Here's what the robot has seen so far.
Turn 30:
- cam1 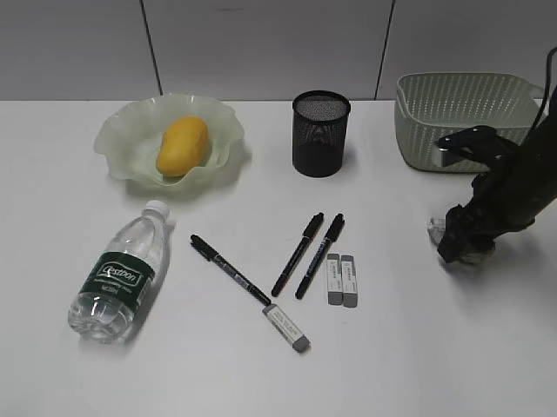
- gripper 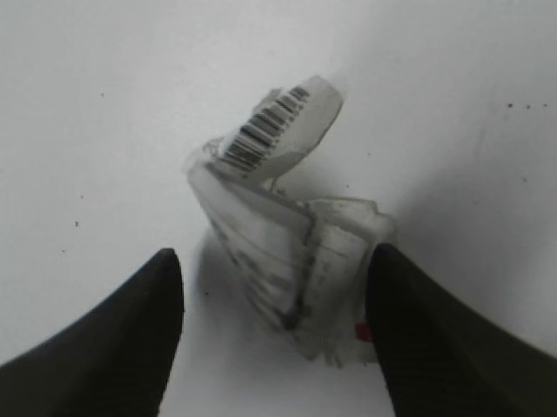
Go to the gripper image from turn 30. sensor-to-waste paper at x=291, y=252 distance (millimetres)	97
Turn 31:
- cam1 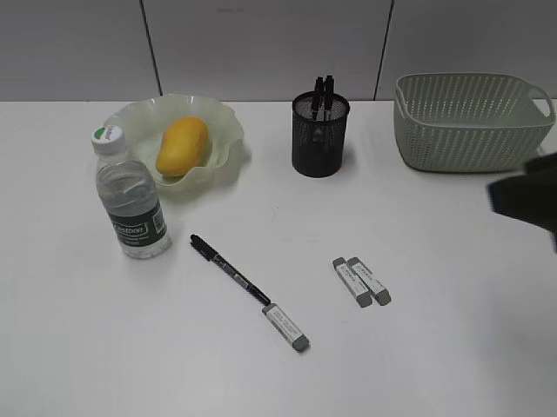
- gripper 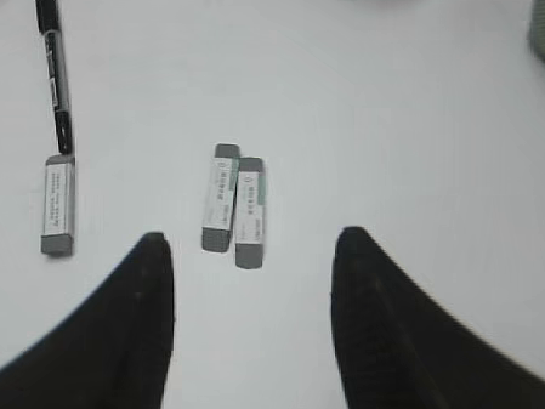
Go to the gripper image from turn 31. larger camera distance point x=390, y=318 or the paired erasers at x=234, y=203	paired erasers at x=234, y=203
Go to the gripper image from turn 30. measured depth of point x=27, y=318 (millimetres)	129
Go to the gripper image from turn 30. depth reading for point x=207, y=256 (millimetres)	118
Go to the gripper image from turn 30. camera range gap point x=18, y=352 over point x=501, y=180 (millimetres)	32
